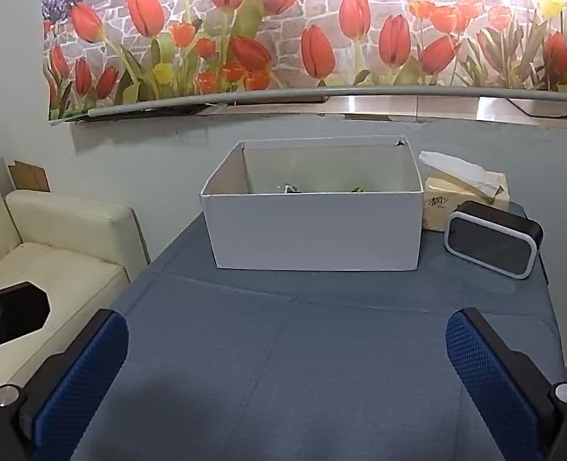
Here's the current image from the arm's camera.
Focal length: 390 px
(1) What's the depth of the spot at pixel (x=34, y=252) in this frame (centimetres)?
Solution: Approximately 112.2 cm.
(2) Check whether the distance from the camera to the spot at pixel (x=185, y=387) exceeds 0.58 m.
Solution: no
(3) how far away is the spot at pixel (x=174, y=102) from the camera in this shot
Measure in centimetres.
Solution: Its depth is about 76.5 cm.
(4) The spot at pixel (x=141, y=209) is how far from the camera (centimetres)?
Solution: 104.4 cm, roughly.
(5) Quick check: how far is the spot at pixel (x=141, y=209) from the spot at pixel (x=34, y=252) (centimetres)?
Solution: Roughly 47.7 cm in a straight line.
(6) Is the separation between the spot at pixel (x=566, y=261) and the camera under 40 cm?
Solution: no
